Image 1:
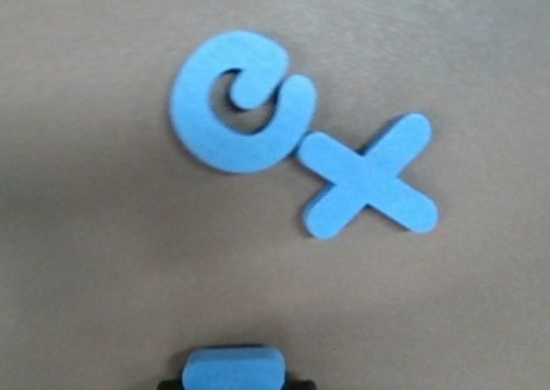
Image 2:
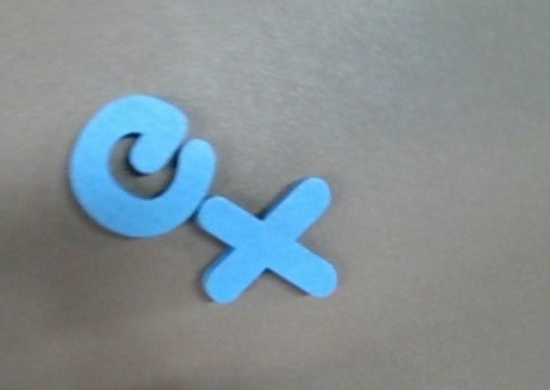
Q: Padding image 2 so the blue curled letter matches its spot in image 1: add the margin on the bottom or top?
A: bottom
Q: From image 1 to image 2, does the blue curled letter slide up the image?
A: no
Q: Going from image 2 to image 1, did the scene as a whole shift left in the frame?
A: no
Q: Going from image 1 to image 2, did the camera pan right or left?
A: right
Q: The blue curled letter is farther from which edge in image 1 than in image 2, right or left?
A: left
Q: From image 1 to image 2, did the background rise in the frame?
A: no
